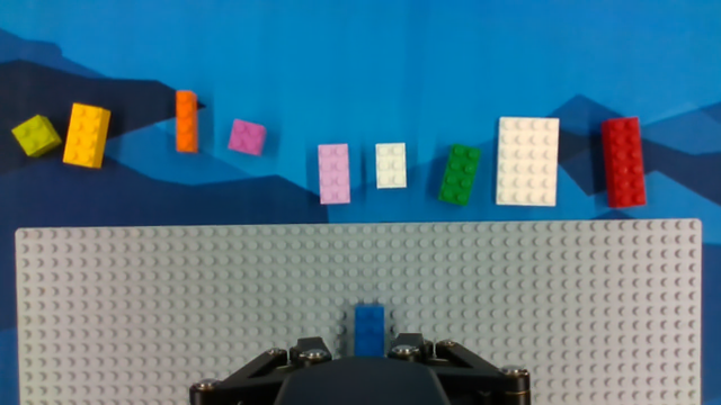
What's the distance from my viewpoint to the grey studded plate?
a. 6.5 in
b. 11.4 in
b. 11.4 in
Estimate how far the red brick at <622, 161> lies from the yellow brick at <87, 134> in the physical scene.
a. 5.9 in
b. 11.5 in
b. 11.5 in
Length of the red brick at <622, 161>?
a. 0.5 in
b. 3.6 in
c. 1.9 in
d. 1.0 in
c. 1.9 in
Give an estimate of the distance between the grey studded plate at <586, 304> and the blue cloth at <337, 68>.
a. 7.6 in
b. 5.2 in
a. 7.6 in
